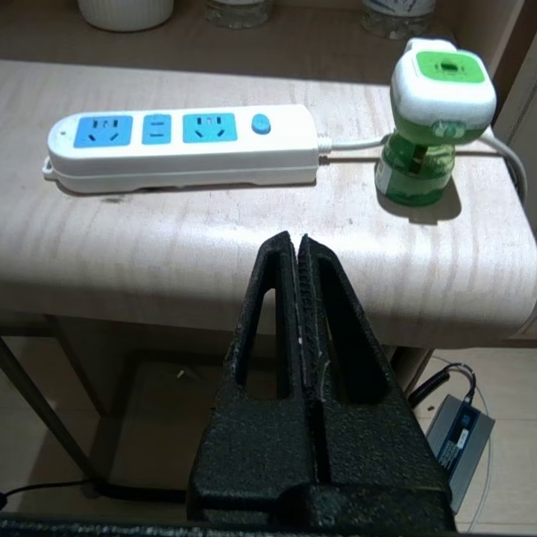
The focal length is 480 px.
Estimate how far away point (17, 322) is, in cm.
111.5
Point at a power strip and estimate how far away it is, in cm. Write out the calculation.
Pixel: (121, 151)
Endpoints: (49, 155), (317, 142)
Apparent size = sqrt((317 - 49)^2 + (155 - 142)^2) = 268 px
Real size ≈ 16.7 cm
Distance from the camera = focal length * real size / apparent size = 480 * 16.7 / 268 = 29.9 cm
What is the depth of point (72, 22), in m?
0.48
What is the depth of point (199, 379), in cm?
109.3
